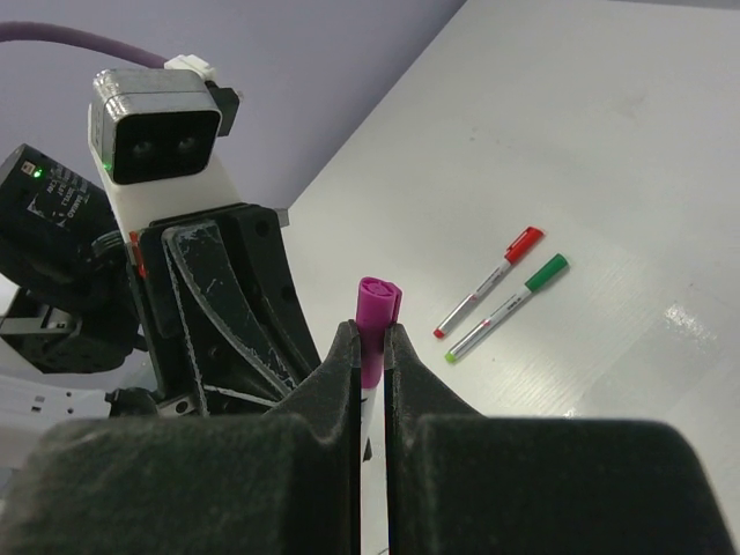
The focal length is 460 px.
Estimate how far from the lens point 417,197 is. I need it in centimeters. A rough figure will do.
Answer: Roughly 56 centimeters from the viewpoint.
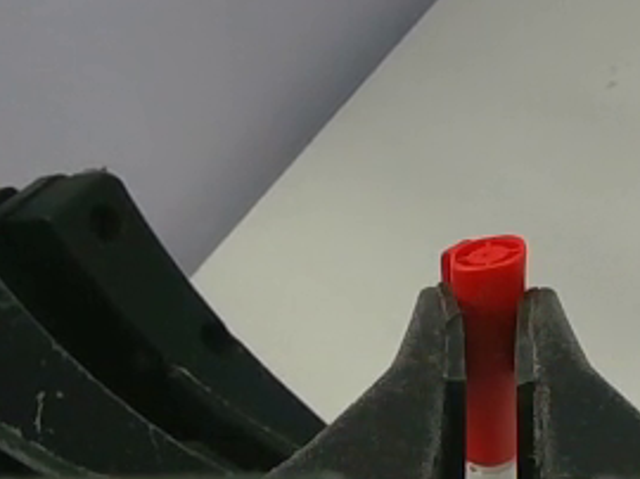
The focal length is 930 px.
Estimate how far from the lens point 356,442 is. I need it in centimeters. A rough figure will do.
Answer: Roughly 9 centimeters from the viewpoint.
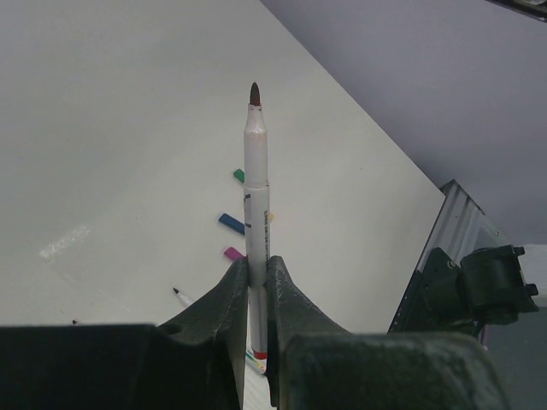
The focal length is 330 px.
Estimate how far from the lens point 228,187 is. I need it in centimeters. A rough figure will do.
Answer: Roughly 43 centimeters from the viewpoint.
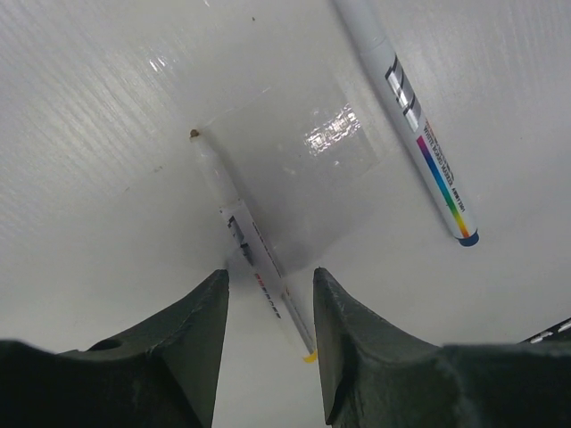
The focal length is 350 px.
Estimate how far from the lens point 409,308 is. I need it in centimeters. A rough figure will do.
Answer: Roughly 18 centimeters from the viewpoint.
